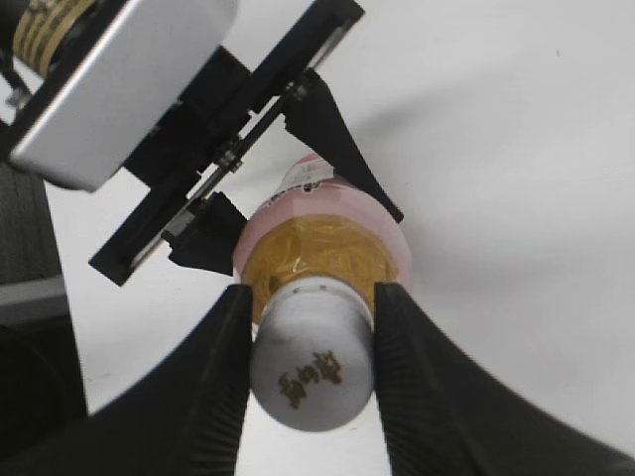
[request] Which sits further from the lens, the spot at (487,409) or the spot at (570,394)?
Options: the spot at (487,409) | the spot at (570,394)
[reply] the spot at (570,394)
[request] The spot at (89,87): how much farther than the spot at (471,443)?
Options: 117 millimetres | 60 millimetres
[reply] 60 millimetres
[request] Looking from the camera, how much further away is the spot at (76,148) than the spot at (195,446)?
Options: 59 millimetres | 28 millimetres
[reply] 59 millimetres
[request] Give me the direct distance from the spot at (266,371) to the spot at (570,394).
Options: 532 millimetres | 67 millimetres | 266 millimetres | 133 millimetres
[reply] 266 millimetres
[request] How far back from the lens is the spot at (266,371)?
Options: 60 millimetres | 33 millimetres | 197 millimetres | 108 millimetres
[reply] 108 millimetres
